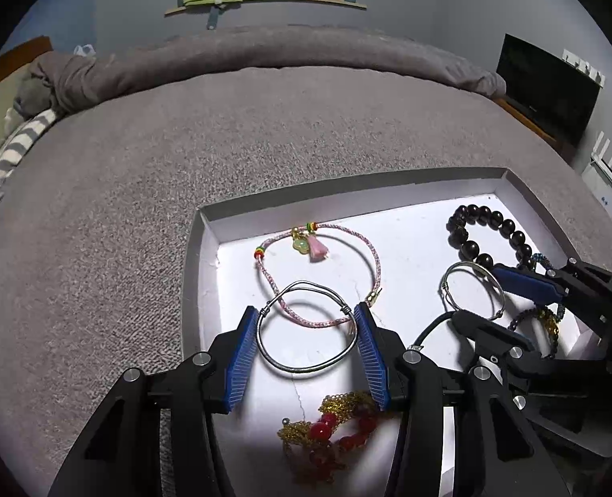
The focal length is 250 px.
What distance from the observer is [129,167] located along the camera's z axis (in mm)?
220

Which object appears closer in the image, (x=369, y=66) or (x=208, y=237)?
(x=208, y=237)

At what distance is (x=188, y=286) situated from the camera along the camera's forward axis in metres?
0.109

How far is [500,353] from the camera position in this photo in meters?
0.085

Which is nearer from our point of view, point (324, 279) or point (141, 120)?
point (324, 279)

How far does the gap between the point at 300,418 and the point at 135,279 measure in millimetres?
134

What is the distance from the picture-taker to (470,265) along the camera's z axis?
15.1cm

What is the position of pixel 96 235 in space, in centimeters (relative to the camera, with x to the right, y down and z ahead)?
(-18.5, -1.2, 15.9)

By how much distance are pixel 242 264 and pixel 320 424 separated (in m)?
0.103

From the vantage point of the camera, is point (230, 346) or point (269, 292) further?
point (269, 292)

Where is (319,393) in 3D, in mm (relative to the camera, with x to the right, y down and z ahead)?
(6, 70, 105)

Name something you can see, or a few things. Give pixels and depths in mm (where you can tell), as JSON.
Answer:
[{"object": "pink cord bracelet", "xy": [371, 258]}, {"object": "silver wire bangle", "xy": [308, 367]}, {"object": "white tray", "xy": [203, 266], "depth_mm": 131}]

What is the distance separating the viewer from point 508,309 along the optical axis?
0.428ft

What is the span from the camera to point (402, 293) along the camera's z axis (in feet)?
0.462

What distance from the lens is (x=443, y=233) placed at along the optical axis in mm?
172

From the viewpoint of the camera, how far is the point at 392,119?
0.308 m

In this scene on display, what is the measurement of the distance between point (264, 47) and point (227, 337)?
2.092 feet

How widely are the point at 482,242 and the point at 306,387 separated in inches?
6.89
